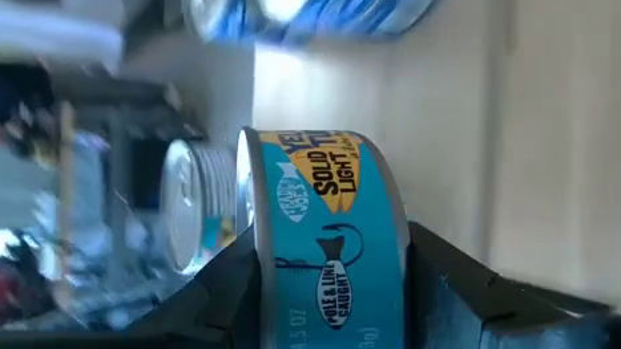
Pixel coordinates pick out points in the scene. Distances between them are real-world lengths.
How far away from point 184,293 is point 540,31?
0.317 meters

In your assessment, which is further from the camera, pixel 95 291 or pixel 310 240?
pixel 95 291

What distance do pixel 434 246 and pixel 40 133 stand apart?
10.704 feet

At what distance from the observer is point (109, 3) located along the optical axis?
3.528 metres

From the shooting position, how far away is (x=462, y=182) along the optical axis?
0.195 metres

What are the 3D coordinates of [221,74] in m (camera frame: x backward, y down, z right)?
(-2.764, -0.646, -0.581)

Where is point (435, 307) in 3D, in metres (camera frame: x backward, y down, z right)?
(-0.086, 0.026, 0.024)

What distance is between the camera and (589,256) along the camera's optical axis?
0.277 meters

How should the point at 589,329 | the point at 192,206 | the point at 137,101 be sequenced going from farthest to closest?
the point at 137,101, the point at 192,206, the point at 589,329

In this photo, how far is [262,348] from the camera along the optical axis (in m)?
0.083

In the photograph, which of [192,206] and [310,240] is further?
[192,206]

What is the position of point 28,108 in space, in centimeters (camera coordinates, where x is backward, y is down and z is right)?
(-280.8, -44.9, -191.0)

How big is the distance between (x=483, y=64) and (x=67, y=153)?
9.778 feet

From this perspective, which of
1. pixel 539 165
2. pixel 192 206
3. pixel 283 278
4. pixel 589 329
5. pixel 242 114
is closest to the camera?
pixel 589 329

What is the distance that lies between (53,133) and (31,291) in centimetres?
109.7

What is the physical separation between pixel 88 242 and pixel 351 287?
3.221 m

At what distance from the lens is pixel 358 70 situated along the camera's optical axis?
0.822 feet

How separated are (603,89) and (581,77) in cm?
1.5

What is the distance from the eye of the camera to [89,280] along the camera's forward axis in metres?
2.894

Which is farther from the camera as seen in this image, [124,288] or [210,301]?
[124,288]

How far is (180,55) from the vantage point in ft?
10.972

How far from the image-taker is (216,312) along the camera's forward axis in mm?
66

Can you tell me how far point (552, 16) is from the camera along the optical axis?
0.968 ft
